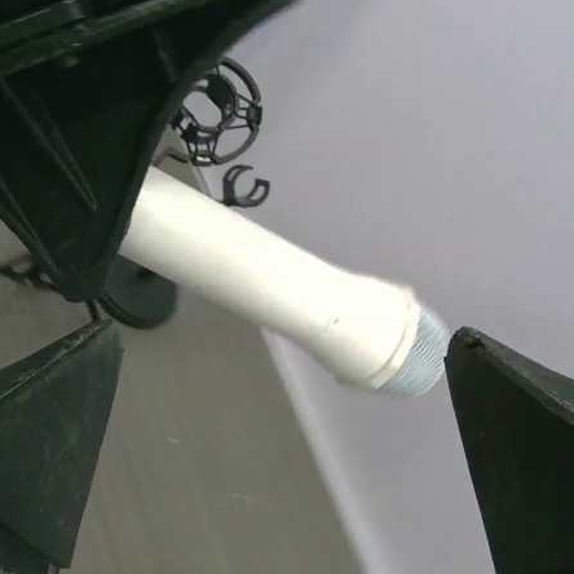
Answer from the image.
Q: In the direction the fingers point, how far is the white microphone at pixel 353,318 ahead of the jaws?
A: 4.1 cm more.
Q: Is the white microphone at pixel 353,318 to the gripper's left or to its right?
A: For the white microphone at pixel 353,318, it's right.
